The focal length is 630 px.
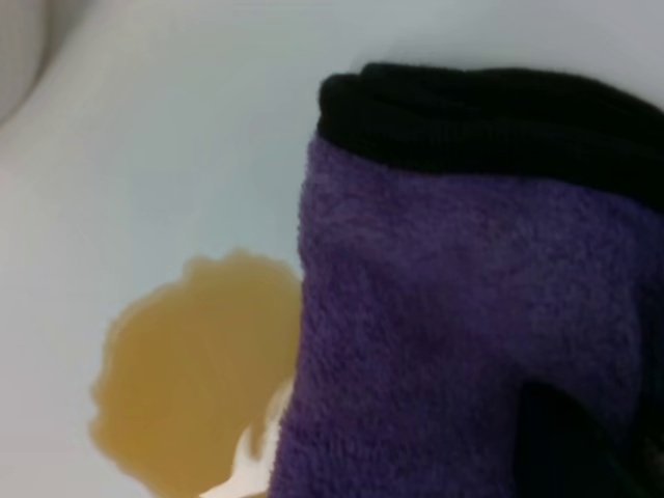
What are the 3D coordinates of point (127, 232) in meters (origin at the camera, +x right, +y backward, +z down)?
(-0.042, -0.134, -0.005)

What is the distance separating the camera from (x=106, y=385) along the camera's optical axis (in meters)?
0.140

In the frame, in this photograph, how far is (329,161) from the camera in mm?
120

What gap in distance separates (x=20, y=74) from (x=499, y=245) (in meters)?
0.098

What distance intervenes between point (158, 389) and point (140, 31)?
75 millimetres

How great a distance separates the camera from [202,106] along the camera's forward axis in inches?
5.07

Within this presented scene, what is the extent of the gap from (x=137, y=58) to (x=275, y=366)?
70 mm

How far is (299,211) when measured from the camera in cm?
12.6

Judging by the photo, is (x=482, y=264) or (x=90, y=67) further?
(x=90, y=67)

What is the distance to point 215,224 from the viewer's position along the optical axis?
5.15 inches

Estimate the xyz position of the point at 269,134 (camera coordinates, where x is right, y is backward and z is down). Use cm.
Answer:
(-1.1, -12.7, -2.4)

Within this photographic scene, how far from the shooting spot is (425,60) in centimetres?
12.1

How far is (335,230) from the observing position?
116 mm

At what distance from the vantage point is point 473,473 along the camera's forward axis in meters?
0.102

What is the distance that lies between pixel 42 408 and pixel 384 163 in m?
0.094

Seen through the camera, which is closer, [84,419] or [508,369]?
[508,369]

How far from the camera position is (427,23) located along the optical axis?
12.0cm

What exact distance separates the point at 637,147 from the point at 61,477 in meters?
0.136

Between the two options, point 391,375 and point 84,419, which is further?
point 84,419

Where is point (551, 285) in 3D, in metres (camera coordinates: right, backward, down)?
(0.038, -0.107, 0.005)

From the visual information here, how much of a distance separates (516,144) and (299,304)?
52 mm
